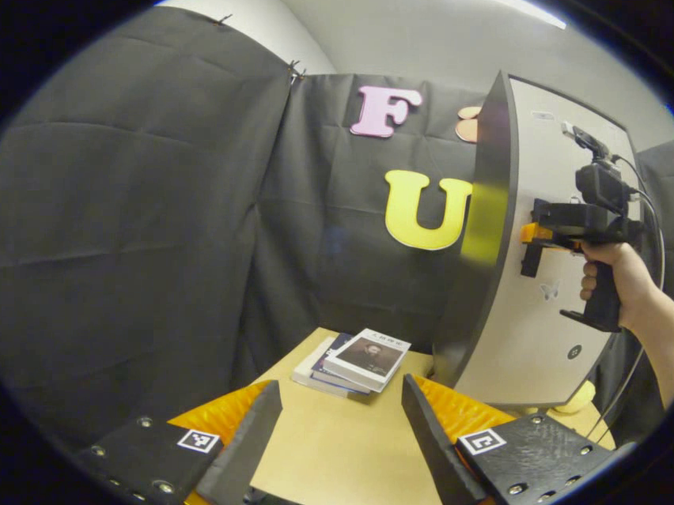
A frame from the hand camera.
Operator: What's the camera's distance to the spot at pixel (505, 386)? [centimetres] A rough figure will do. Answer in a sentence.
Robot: The spot at pixel (505, 386) lies at roughly 38 centimetres from the camera.
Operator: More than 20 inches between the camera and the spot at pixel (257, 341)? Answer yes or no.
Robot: Yes
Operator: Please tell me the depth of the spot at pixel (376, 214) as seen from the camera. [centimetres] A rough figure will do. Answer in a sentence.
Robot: The camera sees the spot at pixel (376, 214) at a depth of 92 centimetres.
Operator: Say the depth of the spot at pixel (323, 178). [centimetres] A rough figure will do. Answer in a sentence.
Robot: Seen from the camera, the spot at pixel (323, 178) lies at a depth of 98 centimetres.
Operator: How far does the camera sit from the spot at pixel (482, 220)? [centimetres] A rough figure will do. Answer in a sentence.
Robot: From the lens, the spot at pixel (482, 220) is about 53 centimetres away.
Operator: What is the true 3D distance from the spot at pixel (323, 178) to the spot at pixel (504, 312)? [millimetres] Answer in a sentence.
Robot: The spot at pixel (504, 312) lies at a distance from the spot at pixel (323, 178) of about 839 millimetres.
